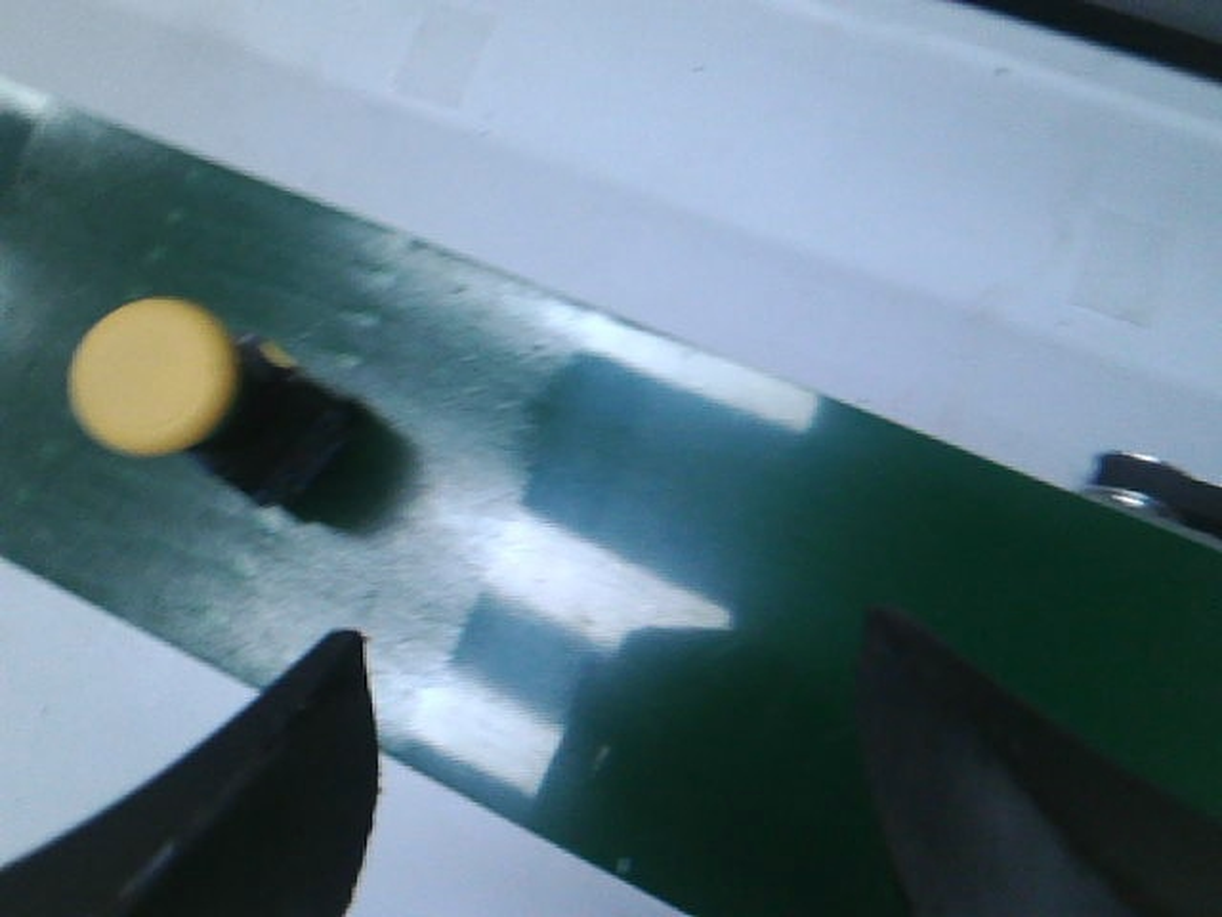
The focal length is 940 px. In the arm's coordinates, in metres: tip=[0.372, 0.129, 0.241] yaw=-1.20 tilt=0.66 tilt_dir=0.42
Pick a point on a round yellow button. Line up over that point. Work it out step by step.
Round yellow button: at (155, 367)
Spot straight below the gripper: (651, 710)
Error right in the picture ≈ -0.112 m
Error up in the picture ≈ 0.079 m
Picture right, in the arm's axes = (cos(yaw), sin(yaw)) = (cos(-1.20), sin(-1.20)) = (0.362, -0.932)
Picture up, in the arm's axes = (-sin(yaw), cos(yaw)) = (0.932, 0.362)
Move = error right × picture right + error up × picture up = -0.112 × (0.362, -0.932) + 0.079 × (0.932, 0.362) = (0.033, 0.133) m
Goal = tip + move = (0.372, 0.129) + (0.033, 0.133) = (0.405, 0.262) m
Length of the move = √(0.033² + 0.133²) = 0.137 m
Already lined up (within 0.02 m)? 0.137 ≥ 0.02, so no
